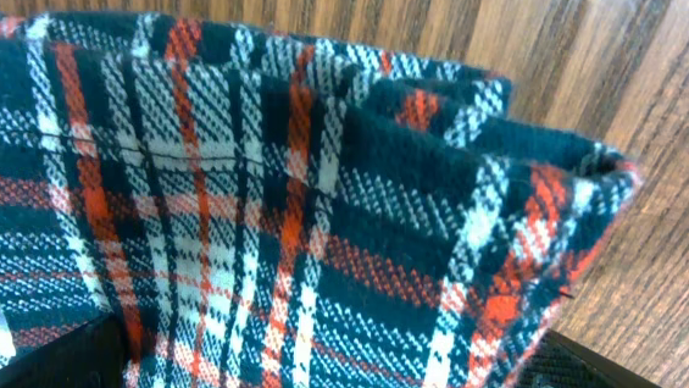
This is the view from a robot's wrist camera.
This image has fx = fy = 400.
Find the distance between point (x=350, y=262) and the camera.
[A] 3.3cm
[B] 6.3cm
[B] 6.3cm
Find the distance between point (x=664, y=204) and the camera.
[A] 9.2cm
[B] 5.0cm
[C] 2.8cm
[A] 9.2cm
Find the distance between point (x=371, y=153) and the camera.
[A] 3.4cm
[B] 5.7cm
[B] 5.7cm
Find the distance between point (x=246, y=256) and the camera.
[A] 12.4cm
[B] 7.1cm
[B] 7.1cm
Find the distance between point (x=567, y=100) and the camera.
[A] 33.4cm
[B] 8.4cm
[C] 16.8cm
[B] 8.4cm
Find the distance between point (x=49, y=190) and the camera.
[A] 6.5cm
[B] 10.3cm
[A] 6.5cm
